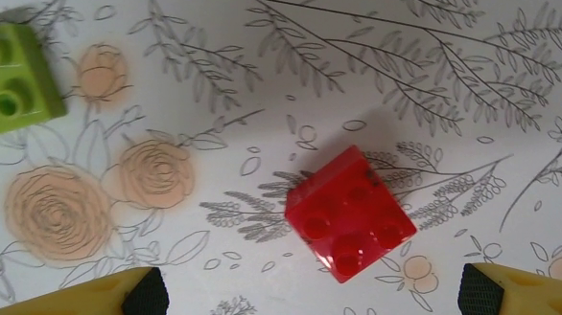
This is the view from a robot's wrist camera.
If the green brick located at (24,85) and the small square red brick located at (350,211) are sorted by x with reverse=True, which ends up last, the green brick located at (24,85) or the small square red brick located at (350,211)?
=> the green brick
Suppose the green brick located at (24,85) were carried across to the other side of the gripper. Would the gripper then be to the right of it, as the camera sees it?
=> no
